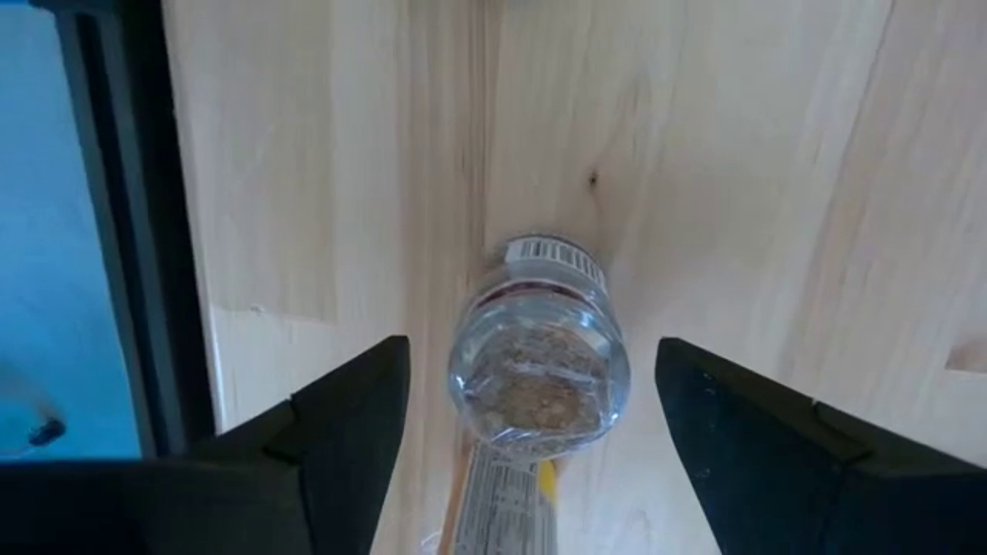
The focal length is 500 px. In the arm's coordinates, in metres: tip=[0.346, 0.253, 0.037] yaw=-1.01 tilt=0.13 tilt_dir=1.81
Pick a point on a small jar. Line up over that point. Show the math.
Small jar: pixel (540, 370)
Going straight down, the gripper lands at: (539, 359)
Offset right in the image ~ 0.001 m
Offset up in the image ~ 0.002 m
Image right, in the arm's axes = (cos(yaw), sin(yaw)) = (cos(-1.01), sin(-1.01)) = (0.532, -0.847)
Image up, in the arm's axes = (-sin(yaw), cos(yaw)) = (0.847, 0.532)
Move = offset right * image right + offset up * image up = 0.001 * (0.532, -0.847) + 0.002 * (0.847, 0.532) = (0.002, 0.000) m
Goal = tip + move = (0.346, 0.253) + (0.002, 0.000) = (0.348, 0.253) m
Distance to move = sqrt(0.002**2 + 0.000**2) = 0.002 m
Lined up already (within 0.02 m)? 0.002 < 0.02, so yes
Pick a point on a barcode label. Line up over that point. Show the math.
Barcode label: pixel (532, 247)
Going straight down, the gripper lands at: (539, 359)
Offset right in the image ~ -0.003 m
Offset up in the image ~ 0.015 m
Image right, in the arm's axes = (cos(yaw), sin(yaw)) = (cos(-1.01), sin(-1.01)) = (0.532, -0.847)
Image up, in the arm's axes = (-sin(yaw), cos(yaw)) = (0.847, 0.532)
Move = offset right * image right + offset up * image up = -0.003 * (0.532, -0.847) + 0.015 * (0.847, 0.532) = (0.011, 0.011) m
Goal = tip + move = (0.346, 0.253) + (0.011, 0.011) = (0.357, 0.264) m
Distance to move = sqrt(0.011**2 + 0.011**2) = 0.016 m
Lined up already (within 0.02 m)? 0.016 < 0.02, so yes
